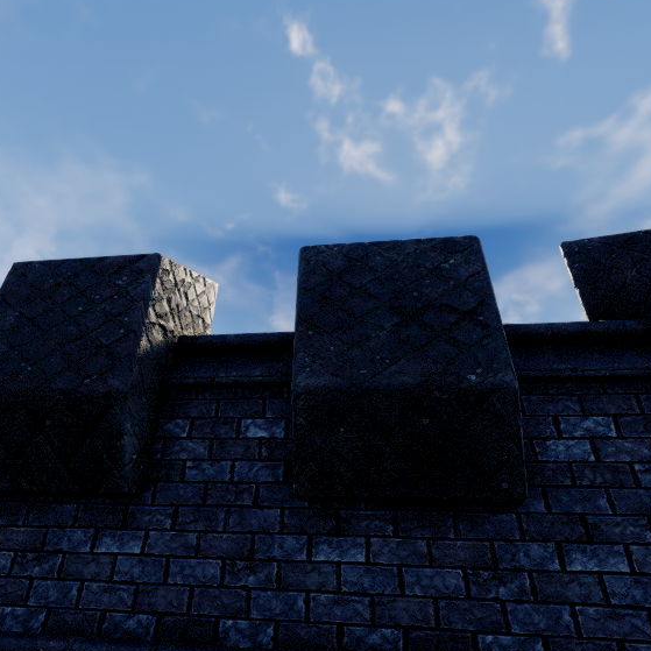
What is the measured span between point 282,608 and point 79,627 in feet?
4.22

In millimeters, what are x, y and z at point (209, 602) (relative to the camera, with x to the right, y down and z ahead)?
(-723, 1713, 2296)

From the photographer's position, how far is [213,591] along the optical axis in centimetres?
232

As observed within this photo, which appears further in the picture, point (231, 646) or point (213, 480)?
point (213, 480)

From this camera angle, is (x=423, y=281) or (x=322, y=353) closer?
(x=322, y=353)

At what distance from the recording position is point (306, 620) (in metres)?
2.22

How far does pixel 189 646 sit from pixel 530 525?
216 cm

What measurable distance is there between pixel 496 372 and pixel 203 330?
108 inches

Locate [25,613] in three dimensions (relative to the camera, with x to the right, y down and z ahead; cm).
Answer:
(-193, 185, 233)

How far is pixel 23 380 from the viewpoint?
8.28ft

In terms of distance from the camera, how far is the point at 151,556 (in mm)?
2433

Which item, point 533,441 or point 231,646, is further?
point 533,441

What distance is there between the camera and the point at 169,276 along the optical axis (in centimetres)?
310

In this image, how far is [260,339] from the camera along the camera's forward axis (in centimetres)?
313

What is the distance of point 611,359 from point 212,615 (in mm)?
3168

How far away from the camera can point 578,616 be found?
84.7 inches

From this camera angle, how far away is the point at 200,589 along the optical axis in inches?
91.6

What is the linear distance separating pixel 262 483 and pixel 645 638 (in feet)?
7.46

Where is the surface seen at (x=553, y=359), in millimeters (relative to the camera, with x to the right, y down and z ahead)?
(1662, 246, 2807)

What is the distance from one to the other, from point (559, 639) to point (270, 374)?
2282 mm

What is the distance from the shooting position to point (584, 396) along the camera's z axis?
8.85 feet
